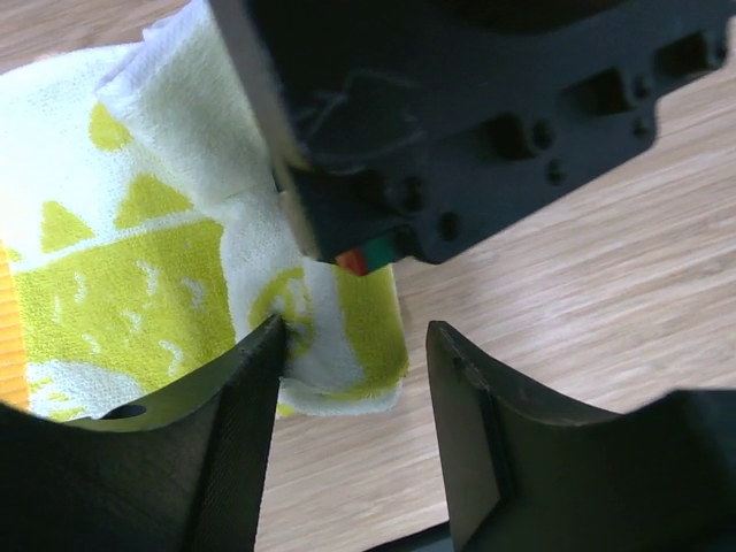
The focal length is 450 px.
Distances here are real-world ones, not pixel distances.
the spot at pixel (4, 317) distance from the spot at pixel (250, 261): 9 cm.
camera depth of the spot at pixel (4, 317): 16 cm.
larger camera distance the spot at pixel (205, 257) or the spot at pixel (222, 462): The spot at pixel (205, 257).
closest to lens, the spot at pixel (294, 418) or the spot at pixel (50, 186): The spot at pixel (50, 186).
